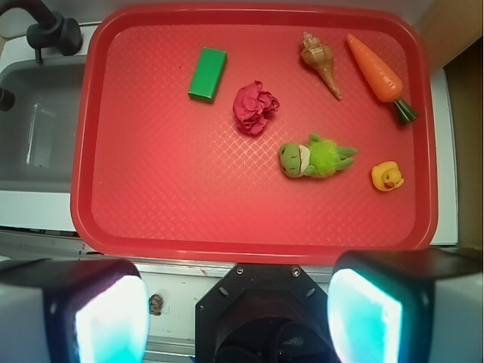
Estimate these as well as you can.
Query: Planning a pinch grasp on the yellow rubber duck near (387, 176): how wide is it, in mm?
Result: 30 mm
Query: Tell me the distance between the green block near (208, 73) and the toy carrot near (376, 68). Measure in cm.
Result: 18.8 cm
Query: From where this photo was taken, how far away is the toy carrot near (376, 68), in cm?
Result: 26.6 cm
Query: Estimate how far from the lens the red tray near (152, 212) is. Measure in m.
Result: 0.282 m
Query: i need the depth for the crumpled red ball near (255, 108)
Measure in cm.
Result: 25.1 cm
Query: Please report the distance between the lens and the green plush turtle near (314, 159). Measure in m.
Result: 0.251 m
